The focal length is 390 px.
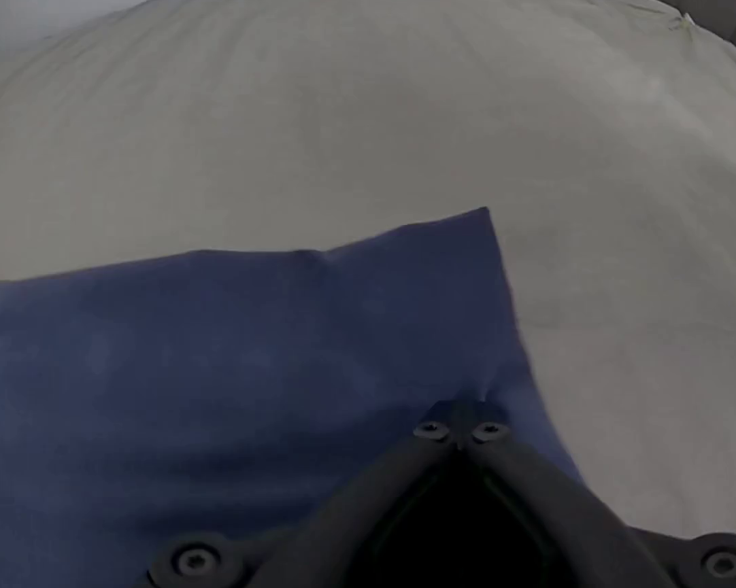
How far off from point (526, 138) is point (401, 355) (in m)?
0.17

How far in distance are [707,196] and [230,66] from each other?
402 mm

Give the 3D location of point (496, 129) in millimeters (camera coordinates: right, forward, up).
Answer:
(82, 227, 109)

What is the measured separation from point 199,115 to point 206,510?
0.810 ft

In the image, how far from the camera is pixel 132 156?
22.4 centimetres

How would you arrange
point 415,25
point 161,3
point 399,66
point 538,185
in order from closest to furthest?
1. point 538,185
2. point 399,66
3. point 415,25
4. point 161,3

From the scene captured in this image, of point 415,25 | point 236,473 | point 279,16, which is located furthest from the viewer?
point 279,16

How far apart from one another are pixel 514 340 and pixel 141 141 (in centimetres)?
26.6

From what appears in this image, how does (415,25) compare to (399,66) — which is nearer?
(399,66)

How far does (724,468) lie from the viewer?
103mm

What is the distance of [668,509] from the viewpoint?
0.10 metres

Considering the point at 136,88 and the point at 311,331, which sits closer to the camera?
the point at 311,331

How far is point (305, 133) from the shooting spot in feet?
0.75

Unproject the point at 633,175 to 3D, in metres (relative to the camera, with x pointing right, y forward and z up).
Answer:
(0.170, 0.199, 0.074)

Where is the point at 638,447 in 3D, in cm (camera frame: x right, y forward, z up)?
(9.9, 11.7, -6.5)

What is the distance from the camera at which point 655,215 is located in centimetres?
17.9

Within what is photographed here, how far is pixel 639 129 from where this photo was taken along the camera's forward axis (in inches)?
9.00

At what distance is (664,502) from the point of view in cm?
10.4

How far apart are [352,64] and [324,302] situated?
23.6 centimetres

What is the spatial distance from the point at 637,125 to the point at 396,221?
0.741ft

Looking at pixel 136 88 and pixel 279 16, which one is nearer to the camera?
pixel 136 88

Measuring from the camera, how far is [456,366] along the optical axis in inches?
5.36

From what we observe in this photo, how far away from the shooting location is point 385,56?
0.966 ft
